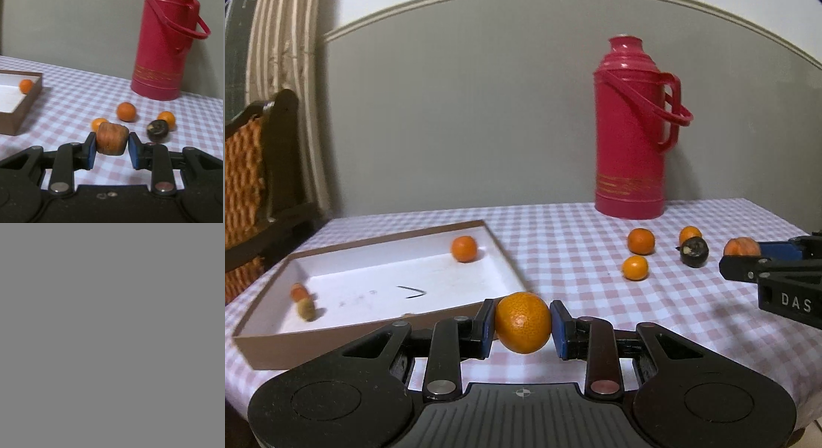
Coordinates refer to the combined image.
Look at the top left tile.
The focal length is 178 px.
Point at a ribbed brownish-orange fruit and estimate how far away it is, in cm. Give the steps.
Location: (112, 142)
Edge pixels: (108, 155), (114, 123)
Size in the image = √((114 − 108)² + (155 − 123)²) = 33 px
Actual size ≈ 2.6 cm
Depth = focal length × actual size / size in the image = 178 × 2.6 / 33 = 14.0 cm
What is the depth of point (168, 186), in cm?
5.7
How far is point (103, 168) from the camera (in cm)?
23.9
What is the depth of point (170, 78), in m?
0.46
